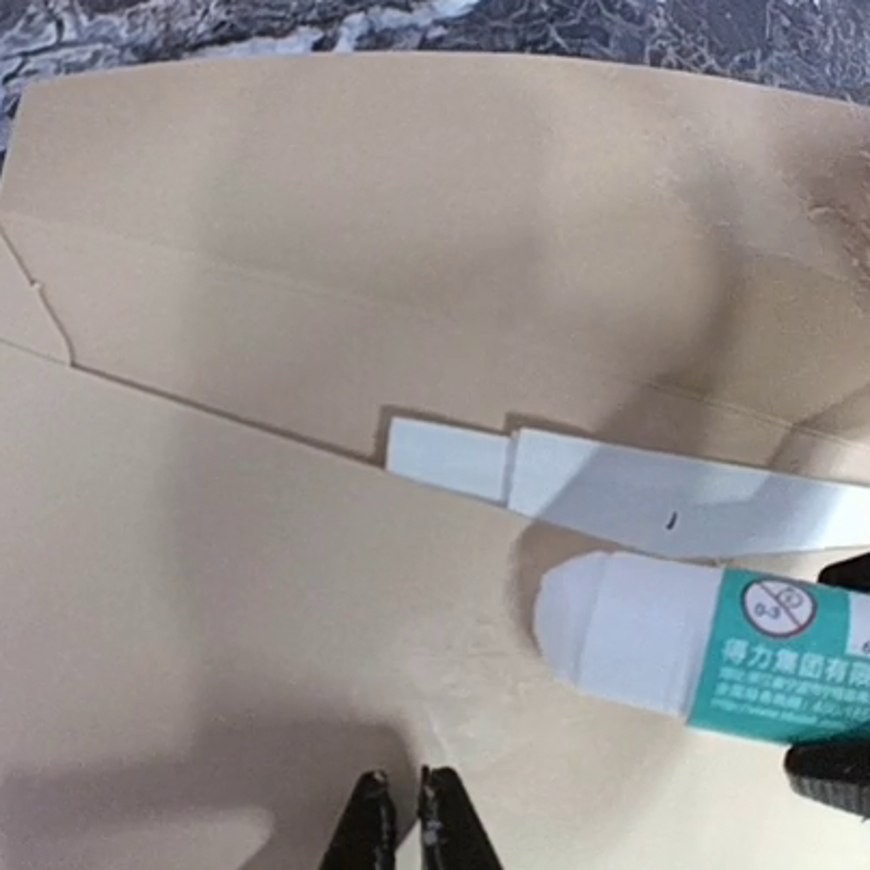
Input: Of right or left, which half of the picture lacks the white strip @ (670, 501)?
Output: left
Input: If a scanner read this picture from top to bottom, which of the teal-and-white glue stick @ (735, 642) or the white strip @ (670, 501) would get scanned first?
Output: the white strip
Input: Stitching this image onto the left end of a panorama, would the white strip @ (670, 501) sit nearer the stitch line than the far edge?
Output: yes
Input: Which of the kraft-brown envelope @ (260, 599) or the teal-and-white glue stick @ (735, 642) would come nearer the other if slid leftward in the camera's view?
Output: the teal-and-white glue stick
Input: Were the wrist camera rolled upside down about its lens axis, would the teal-and-white glue stick @ (735, 642) show up to the right or left of the kraft-brown envelope @ (260, 599)?
Output: left
